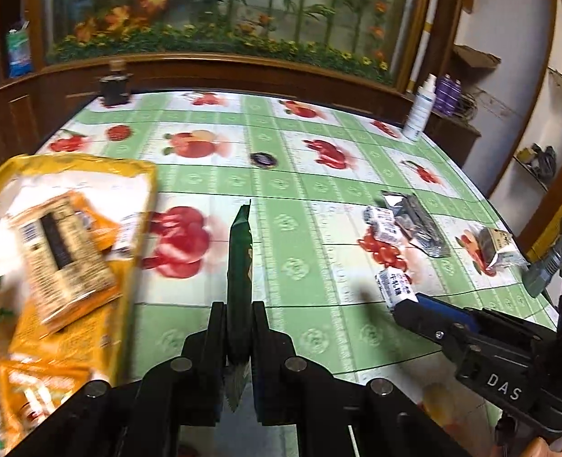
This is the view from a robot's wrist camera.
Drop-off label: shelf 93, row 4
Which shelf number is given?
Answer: The label gives shelf 93.
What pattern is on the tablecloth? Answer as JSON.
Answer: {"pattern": "checked with fruit prints", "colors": ["green", "white", "red"]}
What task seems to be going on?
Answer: Robot grippers seem to be picking up or sorting small packaged items on a table.
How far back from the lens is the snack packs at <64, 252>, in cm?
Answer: 14 centimeters
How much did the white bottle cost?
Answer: I can't tell the bottle's price from the photo.
